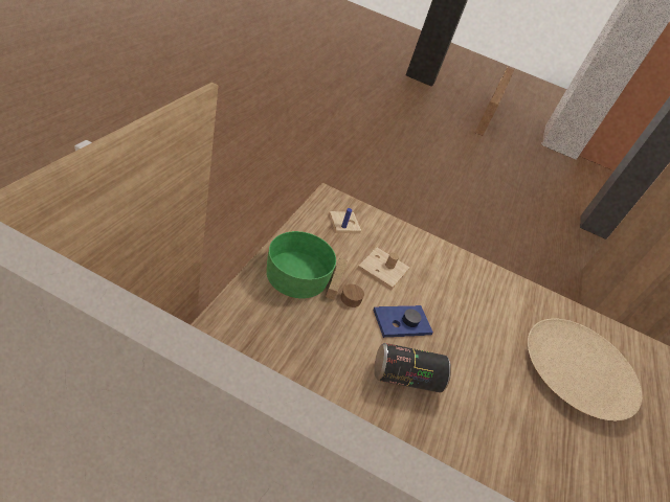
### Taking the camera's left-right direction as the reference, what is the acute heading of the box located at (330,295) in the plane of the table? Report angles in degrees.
76

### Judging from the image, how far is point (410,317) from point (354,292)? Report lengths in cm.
12.2

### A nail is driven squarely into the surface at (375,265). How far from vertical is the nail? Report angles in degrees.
1

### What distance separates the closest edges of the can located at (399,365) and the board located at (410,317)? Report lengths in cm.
5.2

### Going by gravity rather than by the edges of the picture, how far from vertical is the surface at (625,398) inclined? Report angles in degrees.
66

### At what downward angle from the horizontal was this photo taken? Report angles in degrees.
41

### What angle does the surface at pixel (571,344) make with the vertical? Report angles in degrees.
89

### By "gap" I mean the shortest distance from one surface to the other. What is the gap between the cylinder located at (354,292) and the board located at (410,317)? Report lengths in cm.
2.7

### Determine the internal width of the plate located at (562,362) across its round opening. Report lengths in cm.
23.3

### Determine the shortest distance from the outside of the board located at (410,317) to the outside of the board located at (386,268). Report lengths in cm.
5.0

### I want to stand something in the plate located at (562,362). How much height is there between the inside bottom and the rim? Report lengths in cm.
1.9

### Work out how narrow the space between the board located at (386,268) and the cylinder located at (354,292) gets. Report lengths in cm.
6.5

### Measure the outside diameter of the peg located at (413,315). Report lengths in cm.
3.5

